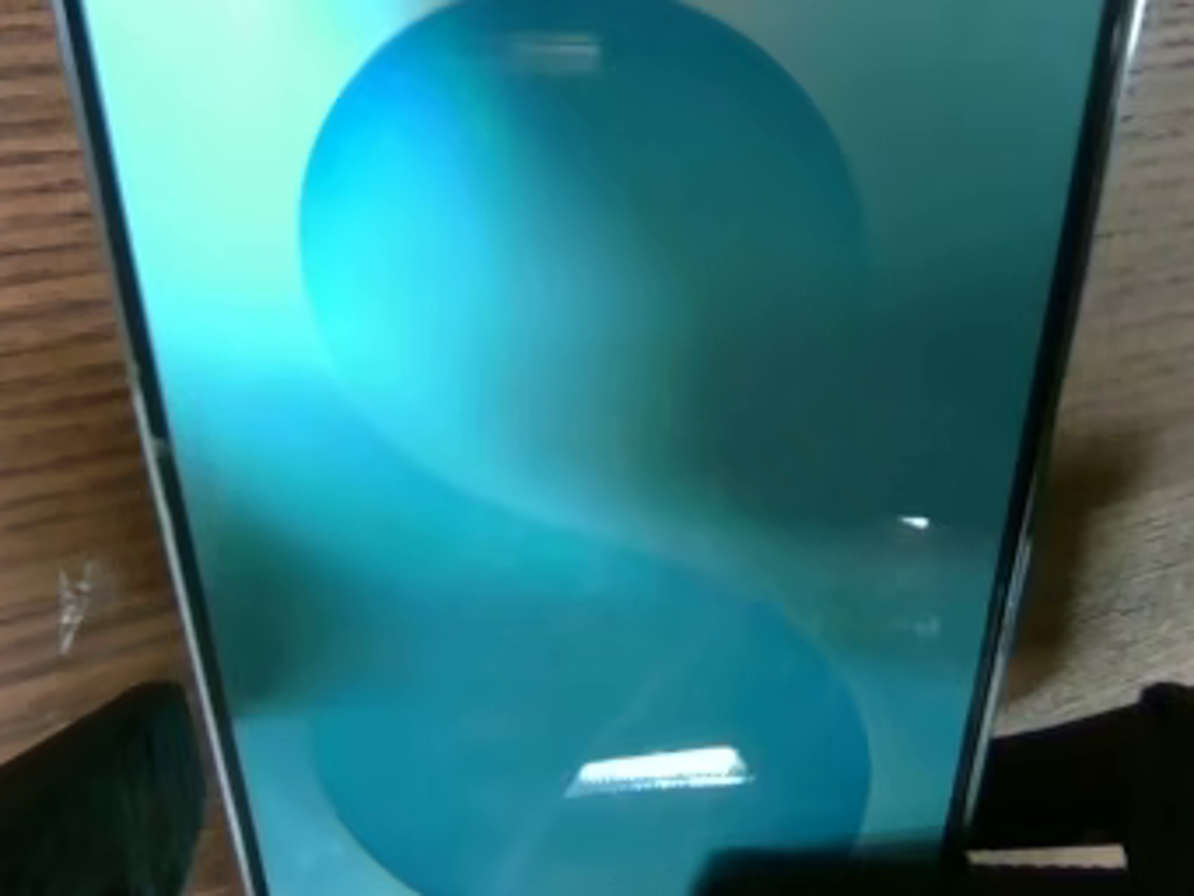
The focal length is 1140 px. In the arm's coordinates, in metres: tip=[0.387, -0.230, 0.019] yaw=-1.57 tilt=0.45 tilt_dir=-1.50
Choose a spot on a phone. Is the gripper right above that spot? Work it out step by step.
Phone: at (597, 8)
Where the gripper would land: (662, 741)
Offset right in the picture ≈ -0.006 m
Offset up in the picture ≈ 0.060 m
Picture right, in the arm's axes = (cos(yaw), sin(yaw)) = (cos(-1.57), sin(-1.57)) = (0.001, -1.000)
Picture up, in the arm's axes = (-sin(yaw), cos(yaw)) = (1.000, 0.001)
Move = offset right × picture right + offset up × picture up = -0.006 × (0.001, -1.000) + 0.060 × (1.000, 0.001) = (0.060, 0.006) m
New position = tip + move = (0.387, -0.230) + (0.060, 0.006) = (0.447, -0.224) m
Length of the move = √(0.060² + 0.006²) = 0.060 m
Lined up (within 0.02 m)? 0.060 ≥ 0.02, so no
